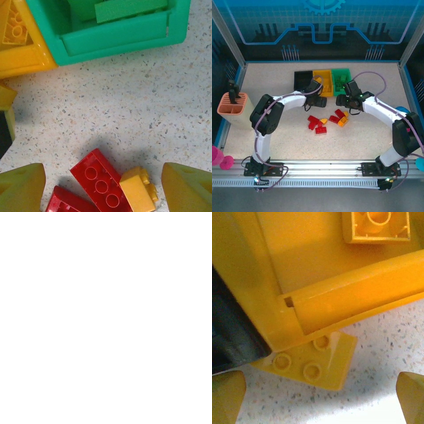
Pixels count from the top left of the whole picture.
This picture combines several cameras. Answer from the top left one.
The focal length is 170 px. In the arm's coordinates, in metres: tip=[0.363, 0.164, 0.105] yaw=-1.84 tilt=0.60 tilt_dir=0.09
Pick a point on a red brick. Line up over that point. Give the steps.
Red brick: at (100, 180)
Going straight down, the gripper lands at: (123, 148)
Error right in the image ~ -0.021 m
Error up in the image ~ -0.028 m
Image right, in the arm's axes = (cos(yaw), sin(yaw)) = (cos(-1.84), sin(-1.84)) = (-0.266, -0.964)
Image up, in the arm's axes = (-sin(yaw), cos(yaw)) = (0.964, -0.266)
Move = error right * image right + error up * image up = -0.021 * (-0.266, -0.964) + (-0.028) * (0.964, -0.266) = (-0.021, 0.028) m
Goal = tip + move = (0.363, 0.164) + (-0.021, 0.028) = (0.342, 0.192) m
Distance to move = sqrt((-0.021)**2 + 0.028**2) = 0.035 m
Lined up before the move (within 0.02 m)? 0.035 >= 0.02, so no
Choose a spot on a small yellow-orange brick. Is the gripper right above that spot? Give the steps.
Small yellow-orange brick: at (137, 191)
Going straight down, the gripper lands at: (123, 148)
Error right in the image ~ 0.015 m
Error up in the image ~ -0.031 m
Image right, in the arm's axes = (cos(yaw), sin(yaw)) = (cos(-1.84), sin(-1.84)) = (-0.266, -0.964)
Image up, in the arm's axes = (-sin(yaw), cos(yaw)) = (0.964, -0.266)
Move = error right * image right + error up * image up = 0.015 * (-0.266, -0.964) + (-0.031) * (0.964, -0.266) = (-0.034, -0.006) m
Goal = tip + move = (0.363, 0.164) + (-0.034, -0.006) = (0.329, 0.158) m
Distance to move = sqrt((-0.034)**2 + (-0.006)**2) = 0.035 m
Lined up (within 0.02 m)? 0.035 >= 0.02, so no
